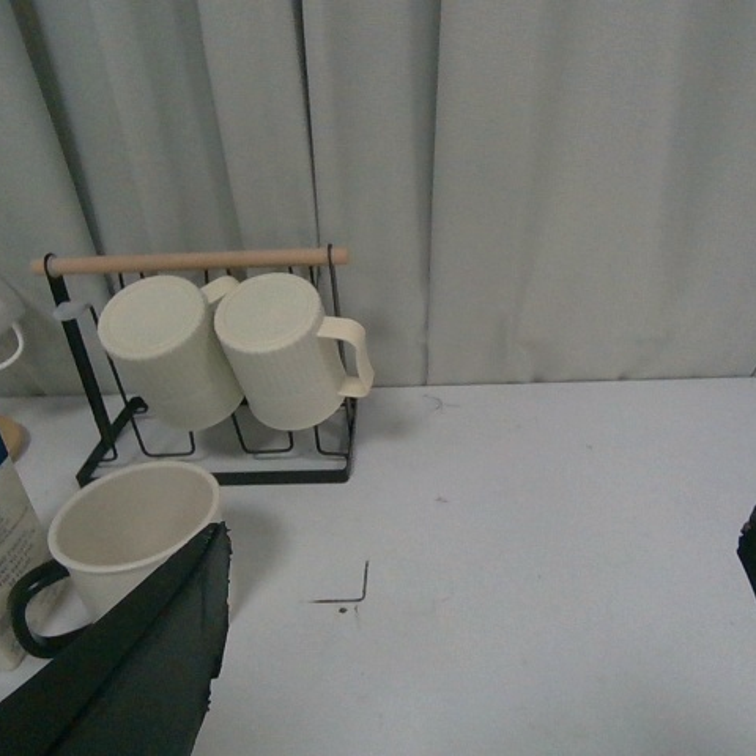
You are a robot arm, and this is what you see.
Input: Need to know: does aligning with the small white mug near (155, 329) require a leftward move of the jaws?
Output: yes
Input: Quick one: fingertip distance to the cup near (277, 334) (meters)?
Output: 0.344 m
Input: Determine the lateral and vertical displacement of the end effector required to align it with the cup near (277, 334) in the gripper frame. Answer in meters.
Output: left by 0.099 m and down by 0.113 m
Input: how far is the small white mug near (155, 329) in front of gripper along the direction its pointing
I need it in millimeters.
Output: 313 mm
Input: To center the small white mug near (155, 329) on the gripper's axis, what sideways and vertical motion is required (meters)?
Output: left by 0.183 m and down by 0.111 m
